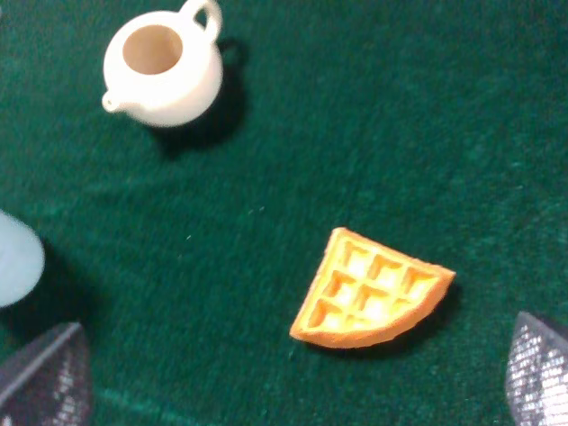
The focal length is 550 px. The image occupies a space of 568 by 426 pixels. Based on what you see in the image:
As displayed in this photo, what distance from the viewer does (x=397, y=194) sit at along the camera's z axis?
16.36 inches

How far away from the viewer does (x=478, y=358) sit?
0.374 m

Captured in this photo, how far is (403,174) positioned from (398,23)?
0.135 m

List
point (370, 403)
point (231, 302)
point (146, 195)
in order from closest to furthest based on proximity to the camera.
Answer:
point (370, 403) → point (231, 302) → point (146, 195)

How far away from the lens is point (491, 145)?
16.57 inches

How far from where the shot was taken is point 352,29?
46.4 cm

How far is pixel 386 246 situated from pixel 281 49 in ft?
0.624

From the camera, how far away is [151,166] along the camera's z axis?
1.445ft

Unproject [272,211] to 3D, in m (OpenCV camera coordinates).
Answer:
(-0.009, -0.001, 0.420)

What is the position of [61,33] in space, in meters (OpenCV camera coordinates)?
(-0.195, -0.157, 0.487)

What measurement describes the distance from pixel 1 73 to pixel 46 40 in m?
0.047

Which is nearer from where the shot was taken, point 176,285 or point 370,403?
point 370,403

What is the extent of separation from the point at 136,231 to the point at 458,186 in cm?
24.8

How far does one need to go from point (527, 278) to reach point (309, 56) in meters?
0.243

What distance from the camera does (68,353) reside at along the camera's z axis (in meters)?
0.101

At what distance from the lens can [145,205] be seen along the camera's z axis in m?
0.430

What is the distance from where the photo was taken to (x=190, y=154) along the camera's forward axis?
1.447 ft

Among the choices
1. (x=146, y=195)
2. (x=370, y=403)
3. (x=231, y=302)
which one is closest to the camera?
(x=370, y=403)

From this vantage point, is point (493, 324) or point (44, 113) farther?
point (44, 113)

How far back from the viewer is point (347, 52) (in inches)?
18.01

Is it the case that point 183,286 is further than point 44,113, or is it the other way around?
point 44,113

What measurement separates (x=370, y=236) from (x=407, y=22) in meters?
0.189

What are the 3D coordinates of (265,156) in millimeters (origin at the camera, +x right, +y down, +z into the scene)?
(-15, -45, 435)
